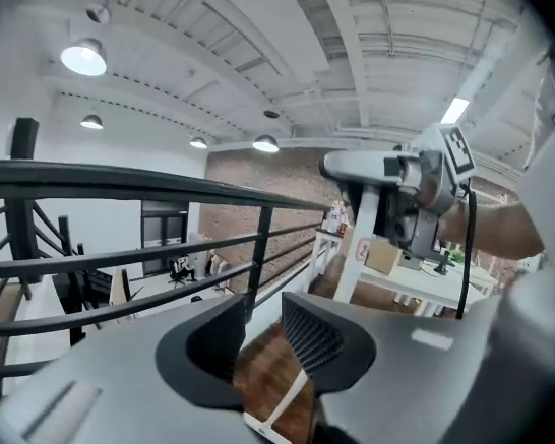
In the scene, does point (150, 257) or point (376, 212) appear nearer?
point (376, 212)

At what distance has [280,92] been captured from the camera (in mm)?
2495

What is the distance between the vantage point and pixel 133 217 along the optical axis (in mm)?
3930

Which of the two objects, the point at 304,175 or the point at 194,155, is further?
the point at 194,155

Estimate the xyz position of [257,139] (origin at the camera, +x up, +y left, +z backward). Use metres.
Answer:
(1.576, 0.354, -2.699)

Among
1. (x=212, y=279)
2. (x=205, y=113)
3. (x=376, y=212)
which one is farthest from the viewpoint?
(x=205, y=113)

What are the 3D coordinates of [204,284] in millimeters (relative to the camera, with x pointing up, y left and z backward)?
(-260, 292, -556)

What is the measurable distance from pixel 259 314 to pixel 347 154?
47.33 inches

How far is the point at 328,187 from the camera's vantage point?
3568 mm

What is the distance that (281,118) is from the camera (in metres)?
3.25

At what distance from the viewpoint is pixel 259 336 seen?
964mm

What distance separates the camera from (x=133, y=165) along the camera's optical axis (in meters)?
3.42

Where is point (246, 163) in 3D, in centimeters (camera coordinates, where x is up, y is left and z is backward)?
(195.7, 99.9, -479.4)

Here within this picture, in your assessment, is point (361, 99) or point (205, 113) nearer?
point (361, 99)

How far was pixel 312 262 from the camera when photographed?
1.53 metres

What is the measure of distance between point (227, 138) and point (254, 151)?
1795 millimetres

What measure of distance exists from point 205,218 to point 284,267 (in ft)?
18.49

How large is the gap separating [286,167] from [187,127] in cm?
407.9

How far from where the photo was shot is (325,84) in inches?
79.23

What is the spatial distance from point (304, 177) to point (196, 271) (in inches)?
215.29

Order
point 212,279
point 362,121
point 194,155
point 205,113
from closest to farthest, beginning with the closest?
1. point 212,279
2. point 362,121
3. point 205,113
4. point 194,155

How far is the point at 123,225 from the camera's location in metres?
3.67

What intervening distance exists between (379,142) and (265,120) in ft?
9.56
